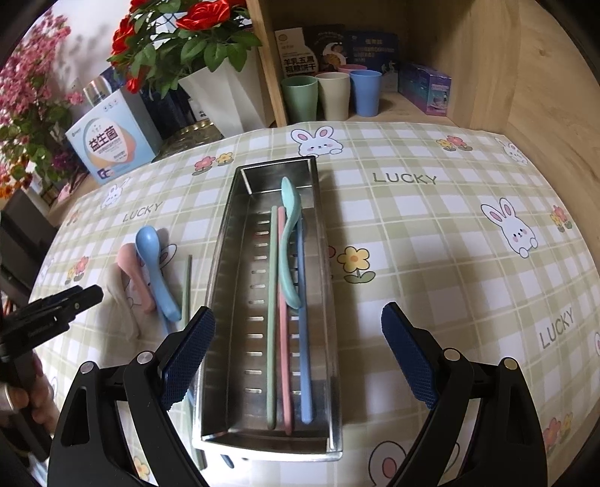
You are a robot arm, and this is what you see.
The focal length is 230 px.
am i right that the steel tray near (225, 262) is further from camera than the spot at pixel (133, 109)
No
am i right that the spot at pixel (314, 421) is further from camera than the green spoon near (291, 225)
No
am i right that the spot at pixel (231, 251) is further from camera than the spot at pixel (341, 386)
Yes
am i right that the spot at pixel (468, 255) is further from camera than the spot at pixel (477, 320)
Yes
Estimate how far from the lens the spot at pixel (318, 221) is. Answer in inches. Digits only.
7.7
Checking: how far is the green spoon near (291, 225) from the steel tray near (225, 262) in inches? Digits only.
2.8
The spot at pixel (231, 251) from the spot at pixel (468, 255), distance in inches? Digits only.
9.5
